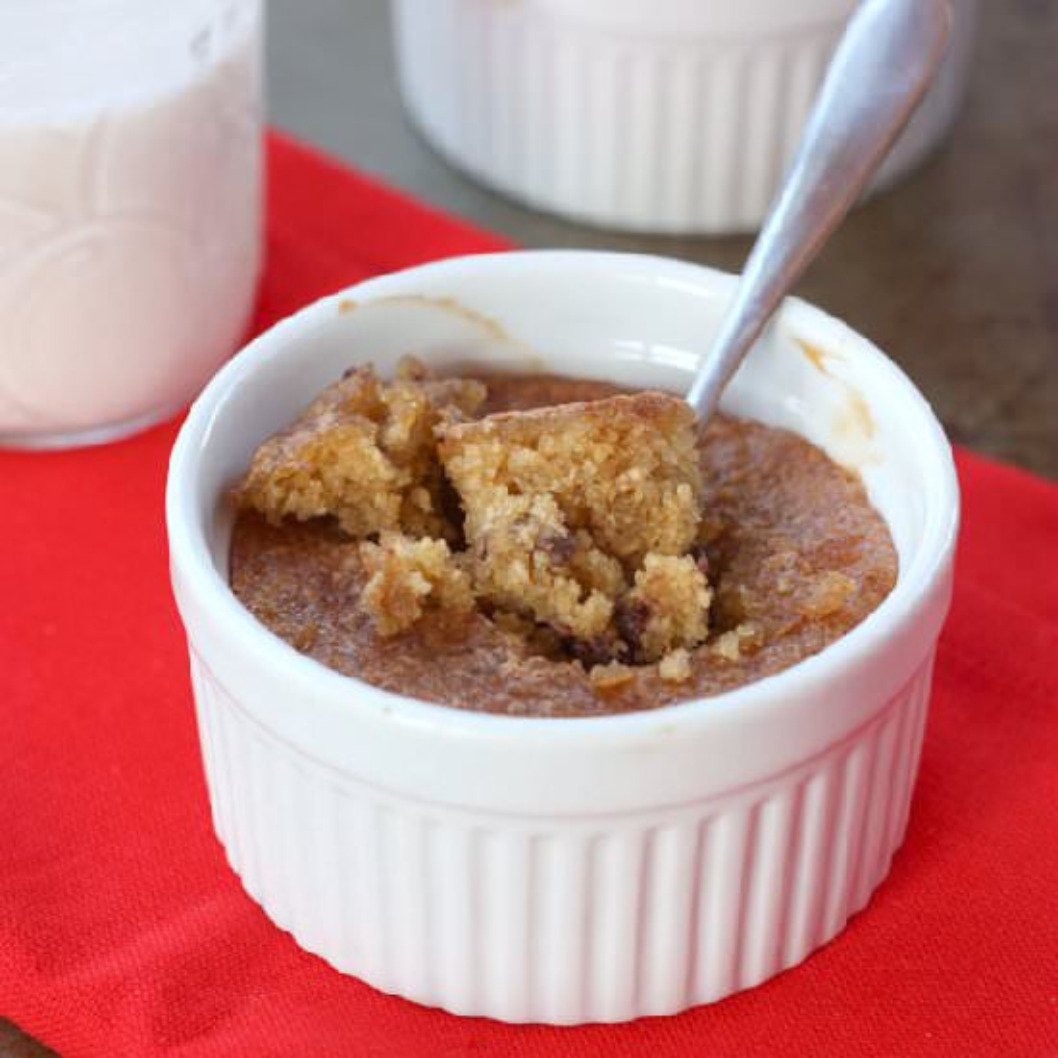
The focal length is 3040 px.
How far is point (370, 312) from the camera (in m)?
0.41
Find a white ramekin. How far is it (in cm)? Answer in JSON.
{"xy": [566, 795], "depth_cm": 33.7}
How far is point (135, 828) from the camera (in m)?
0.39
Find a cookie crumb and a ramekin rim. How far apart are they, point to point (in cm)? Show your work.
Cookie crumb: at (410, 581), depth ~ 35.9 cm
Ramekin rim: at (541, 728), depth ~ 33.3 cm
Gap across the image ~ 2.2 cm
Depth gap = 35.9 - 33.3 = 2.6 cm
Straight-line distance = sqrt(gap across the image**2 + depth gap**2) = sqrt(2.2**2 + 2.6**2) = 3.4 cm
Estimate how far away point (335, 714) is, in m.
0.34
